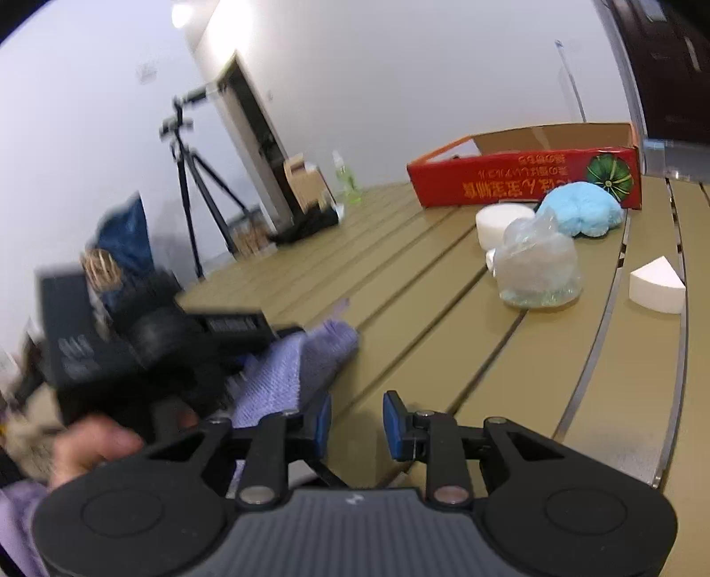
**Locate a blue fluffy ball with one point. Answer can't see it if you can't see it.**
(581,213)

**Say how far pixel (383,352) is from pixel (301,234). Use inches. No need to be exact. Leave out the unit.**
16

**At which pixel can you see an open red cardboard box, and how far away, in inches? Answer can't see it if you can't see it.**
(523,183), 13 inches

